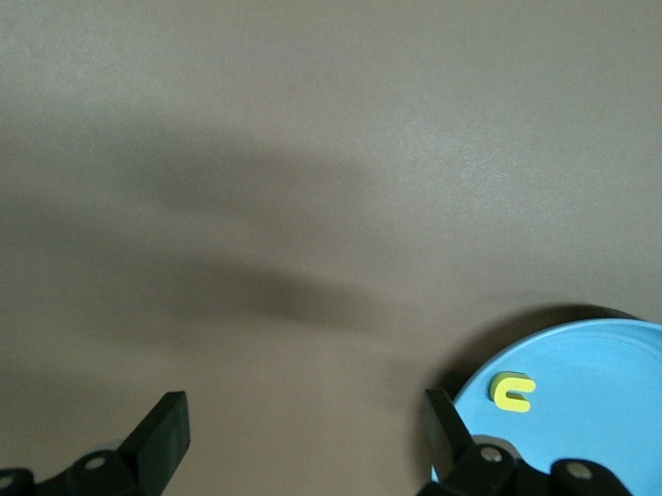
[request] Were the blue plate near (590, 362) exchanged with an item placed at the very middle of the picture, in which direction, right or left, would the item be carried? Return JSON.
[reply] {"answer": "right"}
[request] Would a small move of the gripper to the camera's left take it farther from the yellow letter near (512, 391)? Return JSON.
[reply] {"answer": "yes"}
